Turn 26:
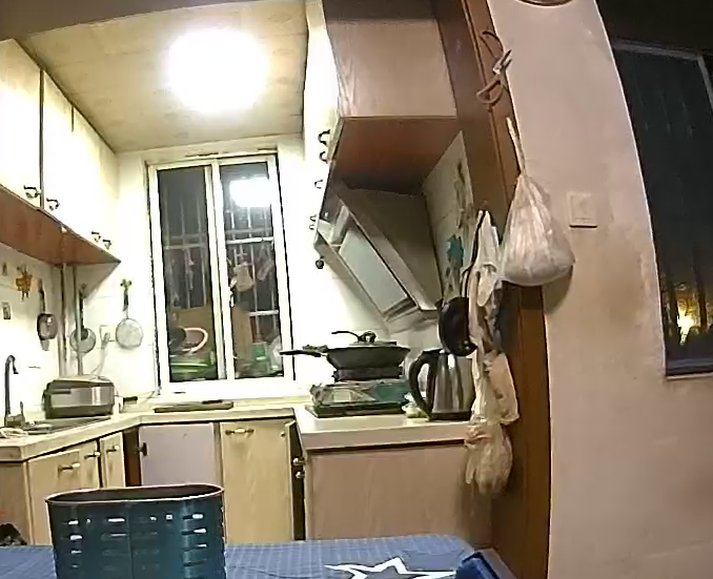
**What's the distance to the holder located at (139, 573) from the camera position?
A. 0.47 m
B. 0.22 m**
A. 0.47 m

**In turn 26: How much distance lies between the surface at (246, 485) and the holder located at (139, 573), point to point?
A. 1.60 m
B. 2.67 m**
B. 2.67 m

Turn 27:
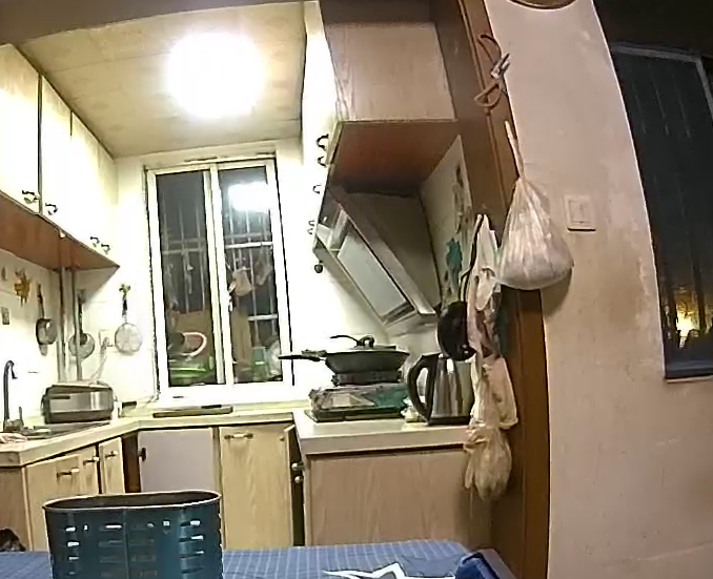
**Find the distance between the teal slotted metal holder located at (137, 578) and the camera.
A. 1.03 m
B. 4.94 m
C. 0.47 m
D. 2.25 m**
C. 0.47 m

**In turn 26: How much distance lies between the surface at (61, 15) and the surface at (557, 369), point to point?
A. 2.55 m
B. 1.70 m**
B. 1.70 m

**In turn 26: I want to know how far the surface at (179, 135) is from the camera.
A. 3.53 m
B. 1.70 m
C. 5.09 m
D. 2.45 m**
A. 3.53 m

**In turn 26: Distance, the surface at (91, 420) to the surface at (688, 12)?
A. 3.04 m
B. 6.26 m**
A. 3.04 m

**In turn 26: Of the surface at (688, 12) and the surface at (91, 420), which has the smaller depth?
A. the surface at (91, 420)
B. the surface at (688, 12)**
B. the surface at (688, 12)

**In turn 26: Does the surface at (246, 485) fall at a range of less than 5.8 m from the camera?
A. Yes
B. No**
A. Yes

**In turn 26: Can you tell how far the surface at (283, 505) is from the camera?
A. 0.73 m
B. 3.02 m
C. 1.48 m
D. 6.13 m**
B. 3.02 m

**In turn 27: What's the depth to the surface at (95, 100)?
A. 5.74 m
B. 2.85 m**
B. 2.85 m

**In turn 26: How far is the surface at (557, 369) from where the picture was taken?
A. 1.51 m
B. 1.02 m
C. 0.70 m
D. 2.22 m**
A. 1.51 m

